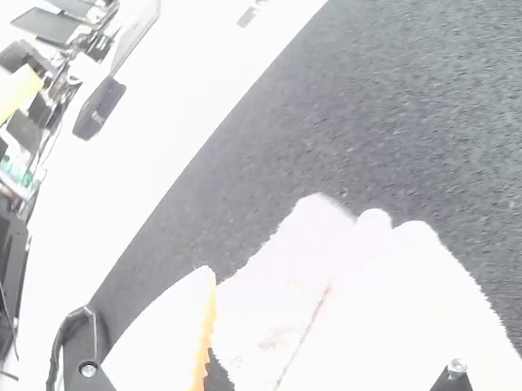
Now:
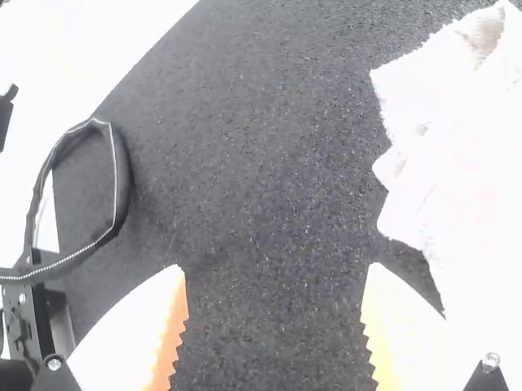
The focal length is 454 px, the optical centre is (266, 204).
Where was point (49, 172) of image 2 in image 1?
[61, 347]
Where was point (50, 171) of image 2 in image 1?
[62, 347]
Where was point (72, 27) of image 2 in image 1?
[84, 205]
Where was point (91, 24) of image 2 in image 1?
[96, 206]
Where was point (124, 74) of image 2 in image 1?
[113, 264]
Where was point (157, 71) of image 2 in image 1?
[133, 265]
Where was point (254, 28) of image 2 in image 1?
[200, 224]
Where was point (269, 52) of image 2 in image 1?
[209, 252]
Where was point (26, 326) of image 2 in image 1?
out of view
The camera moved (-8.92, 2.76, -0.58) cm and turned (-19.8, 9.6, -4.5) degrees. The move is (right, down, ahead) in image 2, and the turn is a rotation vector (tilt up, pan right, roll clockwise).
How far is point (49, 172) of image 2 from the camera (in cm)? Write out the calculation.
Match in image 1: (61, 347)
Lens distortion: too large to triangulate
Depth ~ 45.3 cm
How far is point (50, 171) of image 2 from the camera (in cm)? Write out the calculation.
Match in image 1: (62, 347)
Lens distortion: too large to triangulate
Depth ~ 45.1 cm
